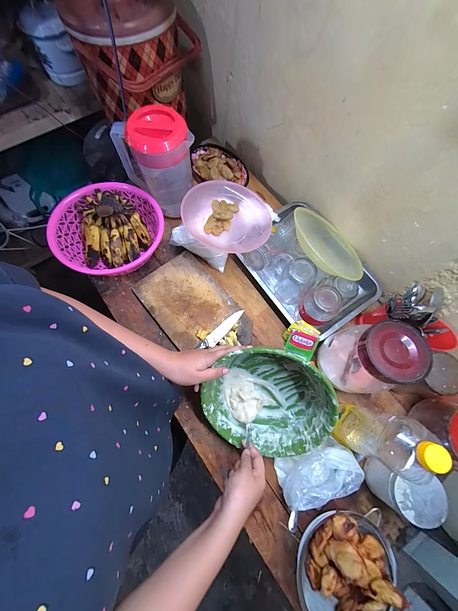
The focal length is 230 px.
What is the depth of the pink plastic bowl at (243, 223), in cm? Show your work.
Edges: (181, 217), (271, 217)
Actual span ≈ 22.7 cm
Apparent span = 271 - 181 = 90 px
Depth = focal length · actual span / apparent span = 230 · 22.7 / 90 = 58.0 cm
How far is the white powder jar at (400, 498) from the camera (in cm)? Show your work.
Edges: (365, 482), (448, 506)
Actual span ≈ 15.9 cm
Apparent span = √((448 - 365)² + (506 - 482)²) = 86 px
Depth = focal length · actual span / apparent span = 230 · 15.9 / 86 = 42.5 cm
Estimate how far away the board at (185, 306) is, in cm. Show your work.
Edges: (175, 257), (246, 345)
Actual span ≈ 27.9 cm
Apparent span = √((246 - 175)² + (345 - 257)²) = 113 px
Depth = focal length · actual span / apparent span = 230 · 27.9 / 113 = 56.8 cm
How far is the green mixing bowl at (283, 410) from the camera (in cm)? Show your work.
Edges: (200, 404), (338, 404)
Actual span ≈ 27.8 cm
Apparent span = 338 - 200 = 138 px
Depth = focal length · actual span / apparent span = 230 · 27.8 / 138 = 46.3 cm
